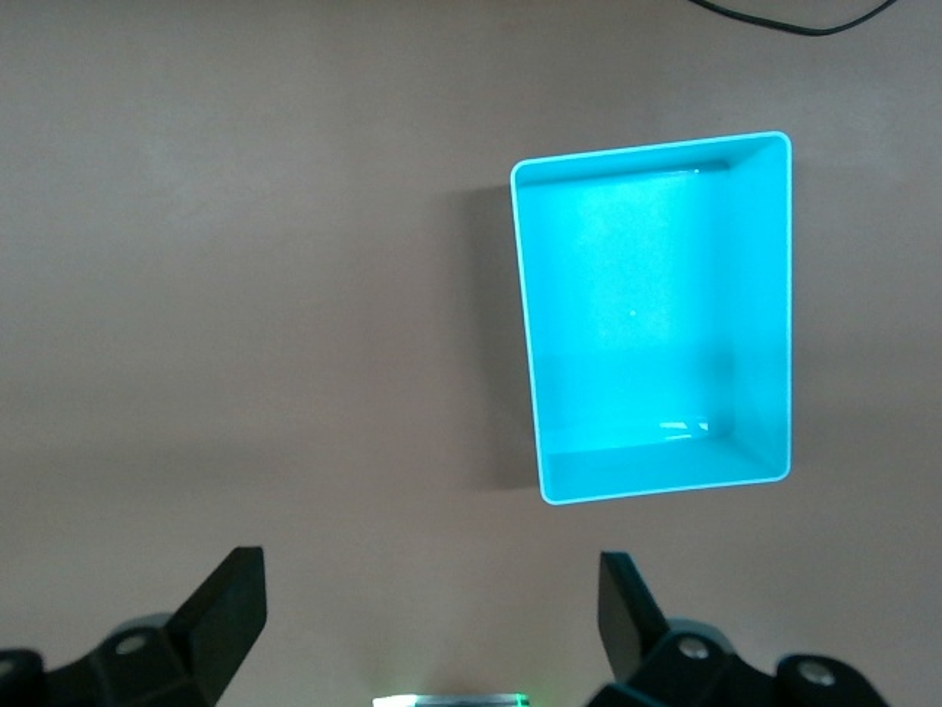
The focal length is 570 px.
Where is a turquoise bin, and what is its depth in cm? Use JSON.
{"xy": [779, 293], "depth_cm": 52.1}
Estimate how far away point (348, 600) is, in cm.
68.8
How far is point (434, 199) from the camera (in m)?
0.590
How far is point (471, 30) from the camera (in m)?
0.556
